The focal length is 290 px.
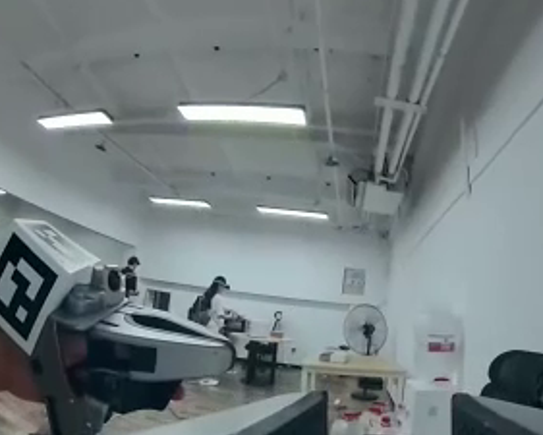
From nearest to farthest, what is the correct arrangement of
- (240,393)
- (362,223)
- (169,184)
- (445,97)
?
1. (445,97)
2. (240,393)
3. (362,223)
4. (169,184)

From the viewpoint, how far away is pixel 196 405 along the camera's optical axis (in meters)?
3.354

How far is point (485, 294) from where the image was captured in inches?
46.15

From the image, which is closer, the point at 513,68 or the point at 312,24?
the point at 513,68

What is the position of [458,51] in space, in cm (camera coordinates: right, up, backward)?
(146.6, 153.6, -205.9)

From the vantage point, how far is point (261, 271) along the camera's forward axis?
5.879 metres

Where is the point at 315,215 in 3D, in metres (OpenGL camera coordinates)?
(0.782, 0.044, -5.354)

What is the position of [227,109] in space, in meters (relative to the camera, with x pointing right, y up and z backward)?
(-0.431, 0.971, -2.779)

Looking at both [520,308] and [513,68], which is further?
[513,68]

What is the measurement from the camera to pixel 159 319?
0.842ft

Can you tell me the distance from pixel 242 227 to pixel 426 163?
4.012 meters

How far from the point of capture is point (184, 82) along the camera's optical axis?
3.840 m

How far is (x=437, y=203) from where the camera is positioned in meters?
2.397

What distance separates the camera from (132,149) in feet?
18.498

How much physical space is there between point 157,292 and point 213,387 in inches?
114.73

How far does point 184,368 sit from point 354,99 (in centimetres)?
354.0

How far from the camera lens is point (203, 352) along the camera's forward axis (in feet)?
0.687

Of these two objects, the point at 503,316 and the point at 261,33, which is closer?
the point at 503,316

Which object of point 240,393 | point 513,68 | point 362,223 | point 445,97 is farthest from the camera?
point 362,223

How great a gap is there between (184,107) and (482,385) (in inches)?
126.27

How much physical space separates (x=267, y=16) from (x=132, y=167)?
450.9 centimetres

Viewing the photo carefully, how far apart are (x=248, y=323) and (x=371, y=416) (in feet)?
11.945

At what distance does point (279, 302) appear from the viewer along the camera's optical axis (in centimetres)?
562.5
